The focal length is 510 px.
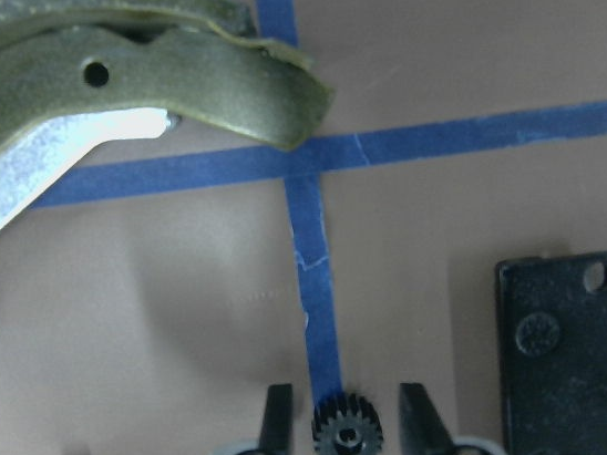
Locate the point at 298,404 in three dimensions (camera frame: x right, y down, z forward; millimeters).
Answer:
(-2, 57, 165)

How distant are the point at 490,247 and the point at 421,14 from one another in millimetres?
71

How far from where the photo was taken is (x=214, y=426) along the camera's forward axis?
0.542 ft

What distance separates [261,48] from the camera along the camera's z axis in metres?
0.118

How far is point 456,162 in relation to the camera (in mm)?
152

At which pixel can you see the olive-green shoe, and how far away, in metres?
(115, 63), 0.125 metres

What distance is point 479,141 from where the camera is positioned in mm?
151

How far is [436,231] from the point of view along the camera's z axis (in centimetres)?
15.6

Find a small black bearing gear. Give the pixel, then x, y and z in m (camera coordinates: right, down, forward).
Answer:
(346, 437), at (0.013, 0.064, 0.156)

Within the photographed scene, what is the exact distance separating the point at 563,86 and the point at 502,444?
115 mm

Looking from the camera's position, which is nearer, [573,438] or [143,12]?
[143,12]

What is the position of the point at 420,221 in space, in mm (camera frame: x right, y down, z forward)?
(35, -2, 155)

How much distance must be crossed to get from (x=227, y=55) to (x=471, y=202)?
0.272 ft

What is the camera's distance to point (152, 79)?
12.6 centimetres

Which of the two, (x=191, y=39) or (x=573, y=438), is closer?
(x=191, y=39)

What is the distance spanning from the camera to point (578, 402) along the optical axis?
0.157m

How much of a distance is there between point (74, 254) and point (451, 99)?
11.9cm

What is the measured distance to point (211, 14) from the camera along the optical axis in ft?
0.372
